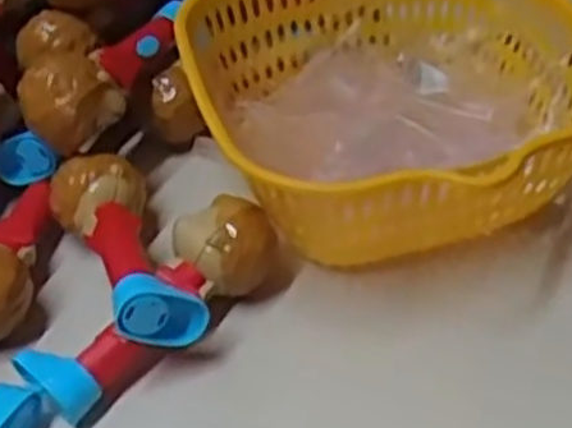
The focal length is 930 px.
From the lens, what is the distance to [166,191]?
19.46 inches

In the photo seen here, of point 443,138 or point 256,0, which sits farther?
point 256,0

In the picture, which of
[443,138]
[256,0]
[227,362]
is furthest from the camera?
[256,0]

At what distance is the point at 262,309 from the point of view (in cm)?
43.1

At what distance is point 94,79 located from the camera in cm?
43.8

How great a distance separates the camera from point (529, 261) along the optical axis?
453mm

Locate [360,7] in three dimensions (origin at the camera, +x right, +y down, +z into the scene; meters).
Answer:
(0.043, -0.119, 0.529)

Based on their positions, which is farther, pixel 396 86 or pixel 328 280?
pixel 396 86

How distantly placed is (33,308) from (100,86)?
0.351ft

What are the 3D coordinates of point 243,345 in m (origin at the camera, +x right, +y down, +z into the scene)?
(-0.019, 0.059, 0.422)

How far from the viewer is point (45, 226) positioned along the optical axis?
46.0cm

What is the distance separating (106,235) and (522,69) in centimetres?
23.8

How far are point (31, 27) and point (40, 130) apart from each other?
7.1 cm

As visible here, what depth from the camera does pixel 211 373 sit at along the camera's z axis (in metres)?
0.414

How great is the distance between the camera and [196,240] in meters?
0.421

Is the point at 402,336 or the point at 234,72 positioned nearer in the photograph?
the point at 402,336

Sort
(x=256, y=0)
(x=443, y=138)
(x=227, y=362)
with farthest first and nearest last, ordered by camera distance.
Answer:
(x=256, y=0), (x=443, y=138), (x=227, y=362)

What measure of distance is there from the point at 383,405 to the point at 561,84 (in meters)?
0.184

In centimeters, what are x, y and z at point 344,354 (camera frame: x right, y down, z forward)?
(2.7, 6.5, 43.5)

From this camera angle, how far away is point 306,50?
0.531m

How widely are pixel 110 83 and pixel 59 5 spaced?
0.071 meters

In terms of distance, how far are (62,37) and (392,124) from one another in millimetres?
176

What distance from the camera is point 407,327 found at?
0.443m
